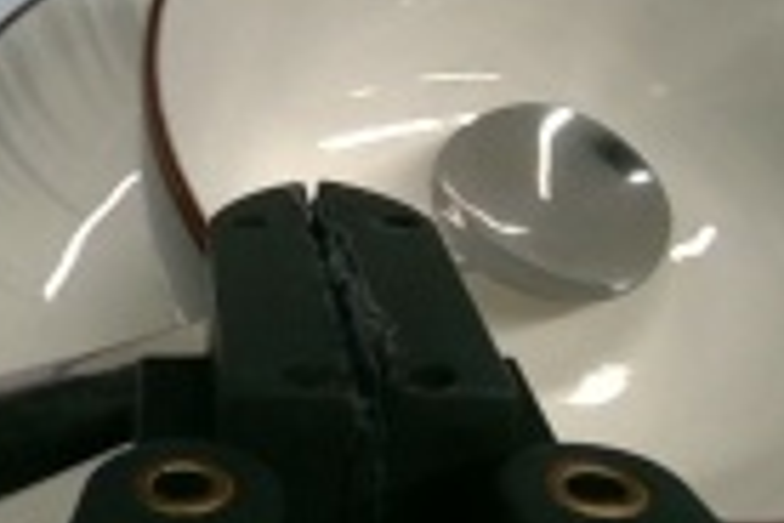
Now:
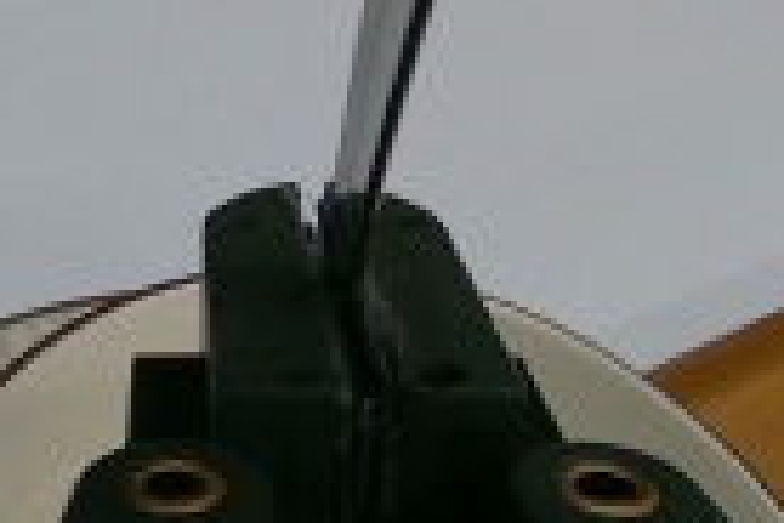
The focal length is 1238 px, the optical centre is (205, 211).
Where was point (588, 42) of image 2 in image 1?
out of view
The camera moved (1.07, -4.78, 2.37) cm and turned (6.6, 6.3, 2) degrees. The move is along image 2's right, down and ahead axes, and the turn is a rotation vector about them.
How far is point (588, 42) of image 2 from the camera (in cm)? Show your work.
In image 1: out of view, so can't triangulate
Estimated depth ≈ 36.7 cm
